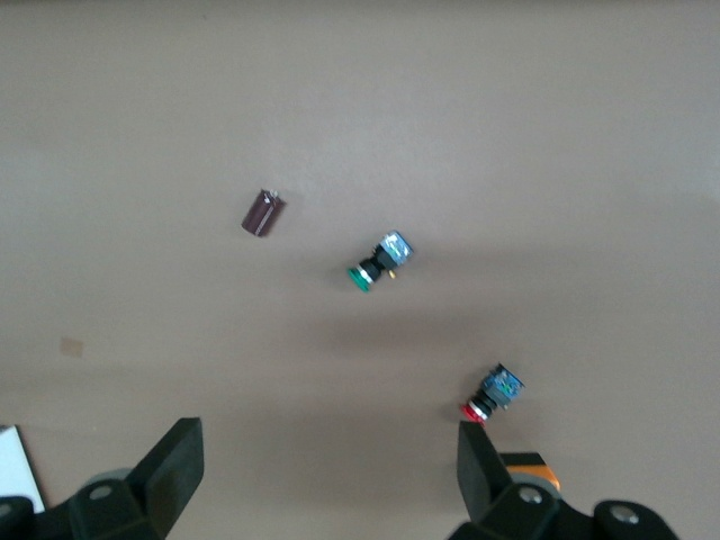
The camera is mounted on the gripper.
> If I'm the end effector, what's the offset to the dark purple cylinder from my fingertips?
9.7 cm to the left / 9.7 cm up / 36.1 cm forward
